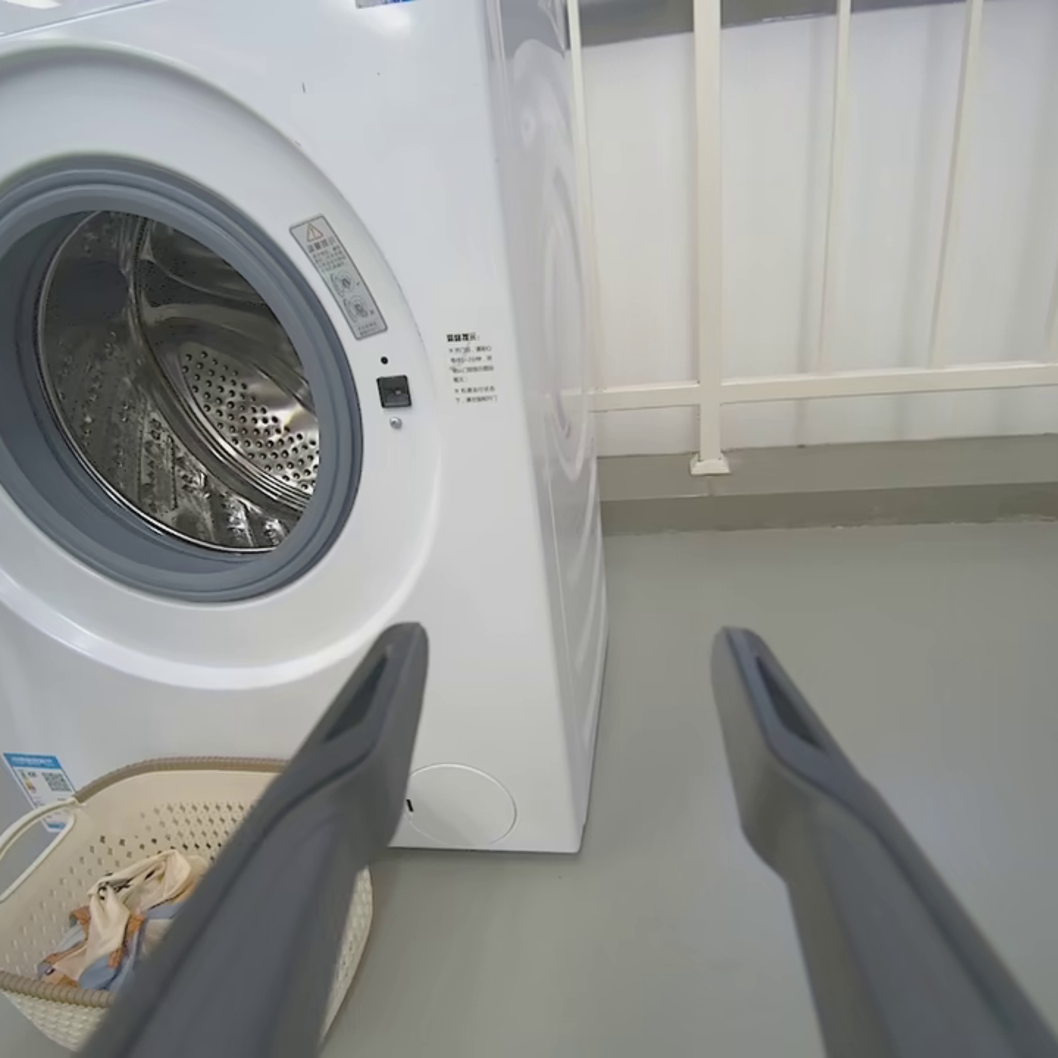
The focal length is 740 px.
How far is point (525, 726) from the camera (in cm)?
59.3
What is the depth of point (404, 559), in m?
0.558
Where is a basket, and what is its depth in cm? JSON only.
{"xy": [172, 803], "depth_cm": 66.9}
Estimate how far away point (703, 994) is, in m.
0.545
